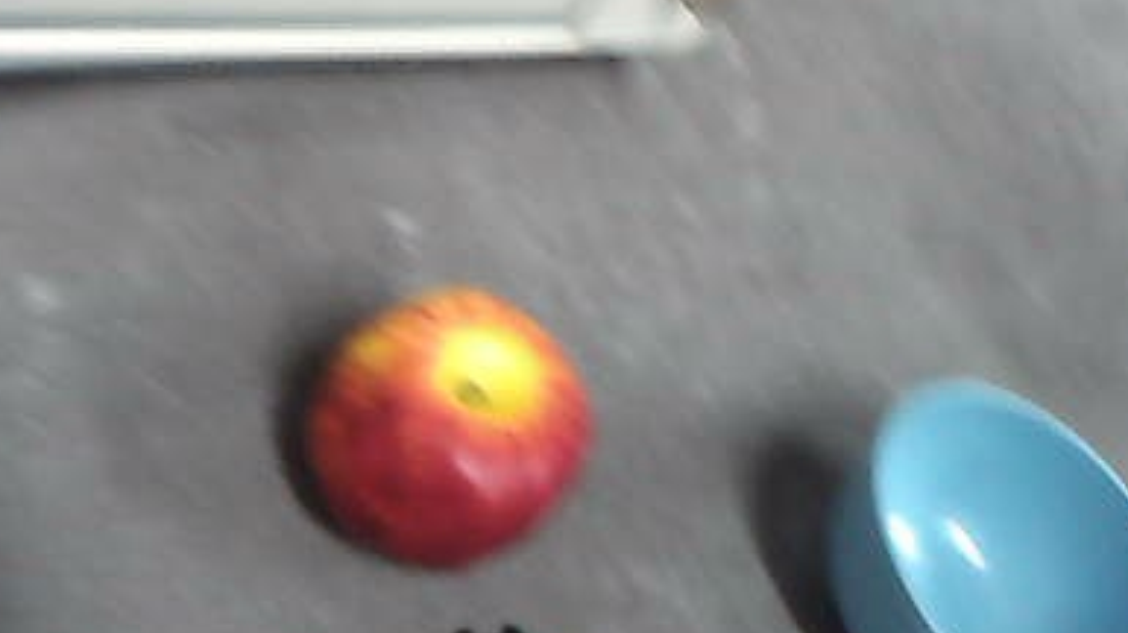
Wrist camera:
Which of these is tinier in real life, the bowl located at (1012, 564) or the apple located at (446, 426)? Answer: The apple
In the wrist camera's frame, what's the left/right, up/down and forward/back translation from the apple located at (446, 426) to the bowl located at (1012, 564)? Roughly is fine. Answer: Right by 20 centimeters; down by 6 centimeters; forward by 12 centimeters
